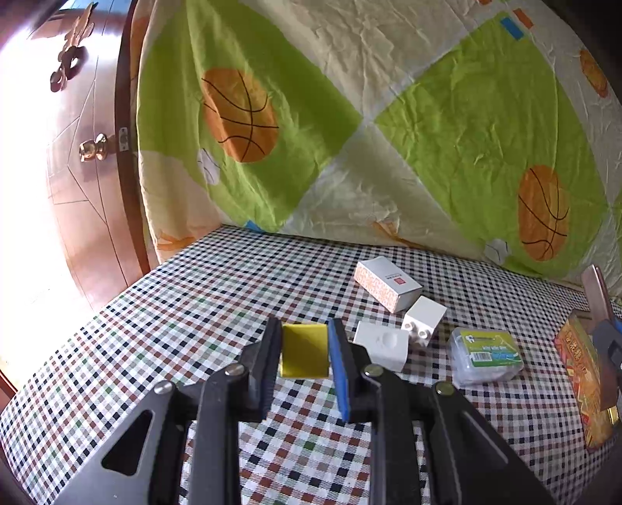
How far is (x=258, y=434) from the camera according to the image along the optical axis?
0.129 meters

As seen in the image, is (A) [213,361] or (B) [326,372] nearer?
(B) [326,372]

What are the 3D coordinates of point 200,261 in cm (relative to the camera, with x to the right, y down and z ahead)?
(-15.1, -0.6, 32.5)

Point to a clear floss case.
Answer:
(484,356)

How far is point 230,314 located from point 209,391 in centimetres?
17.3

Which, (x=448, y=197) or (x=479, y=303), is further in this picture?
(x=448, y=197)

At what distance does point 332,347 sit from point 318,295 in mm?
164

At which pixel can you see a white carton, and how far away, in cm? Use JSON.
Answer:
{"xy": [387, 286], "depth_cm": 24.3}

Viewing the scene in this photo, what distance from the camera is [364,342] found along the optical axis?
18.1 centimetres

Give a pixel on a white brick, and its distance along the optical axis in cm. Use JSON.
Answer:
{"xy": [424, 319], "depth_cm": 18.9}

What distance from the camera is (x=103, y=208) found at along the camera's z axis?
0.429 metres

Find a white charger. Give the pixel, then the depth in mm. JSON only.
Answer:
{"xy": [383, 344], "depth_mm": 179}

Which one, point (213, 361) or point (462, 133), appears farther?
point (462, 133)

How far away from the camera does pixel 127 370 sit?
0.509 ft

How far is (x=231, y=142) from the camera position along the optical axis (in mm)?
308

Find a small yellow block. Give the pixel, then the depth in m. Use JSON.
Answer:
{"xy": [304, 356], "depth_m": 0.123}

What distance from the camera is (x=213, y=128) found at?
1.014ft

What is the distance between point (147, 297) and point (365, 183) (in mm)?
332

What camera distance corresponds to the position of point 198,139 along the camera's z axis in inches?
13.09

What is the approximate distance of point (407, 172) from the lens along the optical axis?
299 millimetres

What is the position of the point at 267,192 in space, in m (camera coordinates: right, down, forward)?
(-0.054, -0.107, 0.338)

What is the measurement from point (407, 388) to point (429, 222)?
0.323m
